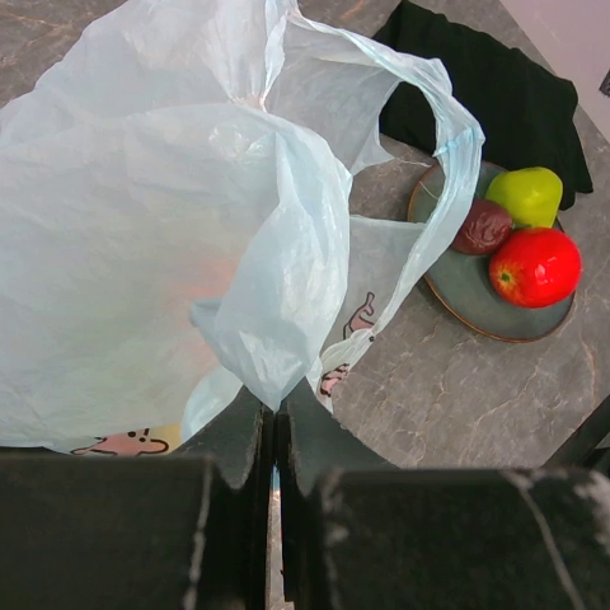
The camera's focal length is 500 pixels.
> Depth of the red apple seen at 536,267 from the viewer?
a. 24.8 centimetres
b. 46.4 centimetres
b
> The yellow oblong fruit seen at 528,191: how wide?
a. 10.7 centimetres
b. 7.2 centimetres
b
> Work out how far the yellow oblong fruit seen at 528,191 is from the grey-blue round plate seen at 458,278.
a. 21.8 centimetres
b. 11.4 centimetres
b
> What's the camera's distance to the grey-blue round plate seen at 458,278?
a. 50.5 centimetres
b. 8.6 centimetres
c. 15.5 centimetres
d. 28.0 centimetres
a
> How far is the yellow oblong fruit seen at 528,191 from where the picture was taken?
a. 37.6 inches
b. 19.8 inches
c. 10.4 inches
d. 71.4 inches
b
